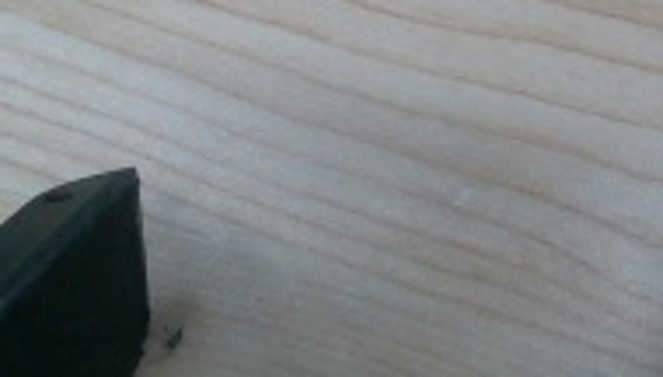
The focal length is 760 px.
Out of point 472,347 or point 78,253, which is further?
point 472,347

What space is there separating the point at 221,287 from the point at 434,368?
31 mm

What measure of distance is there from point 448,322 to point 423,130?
0.03 m

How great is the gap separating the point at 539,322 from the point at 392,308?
0.02 meters

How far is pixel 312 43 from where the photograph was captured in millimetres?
125

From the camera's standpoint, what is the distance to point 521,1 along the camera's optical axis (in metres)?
0.13

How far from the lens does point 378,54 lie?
4.85 inches

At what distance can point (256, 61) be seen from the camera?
0.12m

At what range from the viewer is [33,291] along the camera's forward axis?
0.223 feet

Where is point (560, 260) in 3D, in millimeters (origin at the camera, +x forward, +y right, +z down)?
(106, 32, 10)

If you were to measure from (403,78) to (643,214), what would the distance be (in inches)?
1.66

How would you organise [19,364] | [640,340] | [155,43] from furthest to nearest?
[155,43]
[640,340]
[19,364]

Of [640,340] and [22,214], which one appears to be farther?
[640,340]

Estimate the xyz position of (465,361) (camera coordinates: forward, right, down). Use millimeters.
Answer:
(100, 18, 23)

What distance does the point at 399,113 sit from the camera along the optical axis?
0.12 meters

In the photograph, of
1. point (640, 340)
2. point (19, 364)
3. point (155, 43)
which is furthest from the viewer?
point (155, 43)

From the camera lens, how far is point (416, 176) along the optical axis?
113 millimetres

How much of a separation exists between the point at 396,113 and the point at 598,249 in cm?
3.7

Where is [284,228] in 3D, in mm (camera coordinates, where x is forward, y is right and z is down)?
(110, -7, 6)

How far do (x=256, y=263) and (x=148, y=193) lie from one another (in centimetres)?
2.0

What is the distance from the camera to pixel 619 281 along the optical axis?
0.341ft

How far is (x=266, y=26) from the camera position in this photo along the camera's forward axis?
12.7cm

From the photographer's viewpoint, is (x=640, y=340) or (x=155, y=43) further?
(x=155, y=43)
